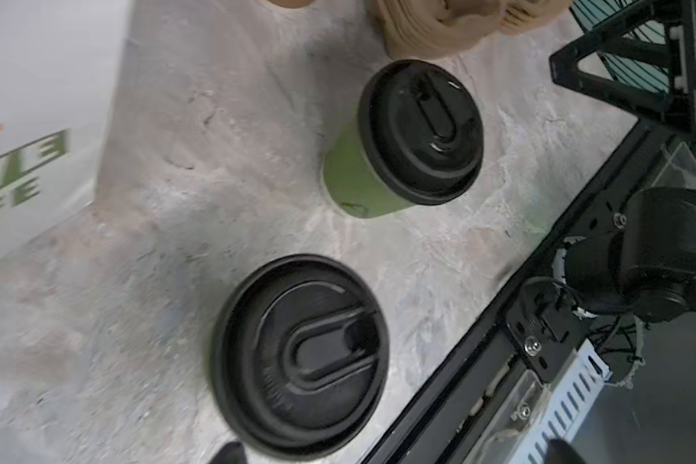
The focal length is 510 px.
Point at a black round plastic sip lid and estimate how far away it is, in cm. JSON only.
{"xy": [297, 368], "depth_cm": 23.2}
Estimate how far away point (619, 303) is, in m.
0.41
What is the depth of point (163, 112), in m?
0.35
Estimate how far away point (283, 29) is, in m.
0.42
